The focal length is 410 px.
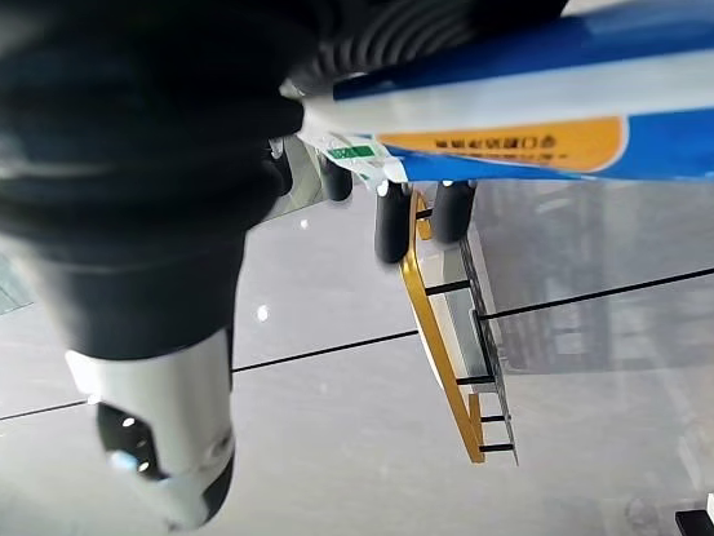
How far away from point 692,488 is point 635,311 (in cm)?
35.9

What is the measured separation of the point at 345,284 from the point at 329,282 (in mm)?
19

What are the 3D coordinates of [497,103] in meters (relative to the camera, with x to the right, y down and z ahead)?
(0.028, -0.032, 0.084)

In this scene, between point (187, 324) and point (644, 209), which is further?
point (644, 209)

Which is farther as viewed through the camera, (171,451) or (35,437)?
(35,437)

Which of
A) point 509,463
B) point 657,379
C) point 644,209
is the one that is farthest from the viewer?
point 509,463

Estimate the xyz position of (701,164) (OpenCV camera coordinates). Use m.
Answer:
(0.071, -0.021, 0.087)

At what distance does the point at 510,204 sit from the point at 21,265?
1.354 feet

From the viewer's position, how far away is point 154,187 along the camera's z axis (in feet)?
0.200

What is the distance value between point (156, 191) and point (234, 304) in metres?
0.035

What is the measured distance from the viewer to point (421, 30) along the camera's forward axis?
8.2 cm

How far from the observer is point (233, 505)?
0.894 m

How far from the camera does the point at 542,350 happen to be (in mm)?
508

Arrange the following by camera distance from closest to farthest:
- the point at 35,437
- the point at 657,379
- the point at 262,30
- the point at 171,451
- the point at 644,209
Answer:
the point at 262,30 < the point at 171,451 < the point at 644,209 < the point at 657,379 < the point at 35,437

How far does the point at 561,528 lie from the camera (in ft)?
2.321

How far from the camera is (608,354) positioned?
491mm

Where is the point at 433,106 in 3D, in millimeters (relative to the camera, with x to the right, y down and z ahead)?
(17, -37, 97)

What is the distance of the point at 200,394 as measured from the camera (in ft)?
0.281

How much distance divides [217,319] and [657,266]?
477mm

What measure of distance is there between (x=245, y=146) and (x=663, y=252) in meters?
0.471

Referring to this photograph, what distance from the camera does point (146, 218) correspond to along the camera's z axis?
0.062 meters

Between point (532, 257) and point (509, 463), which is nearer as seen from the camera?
point (532, 257)

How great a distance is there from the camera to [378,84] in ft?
0.347
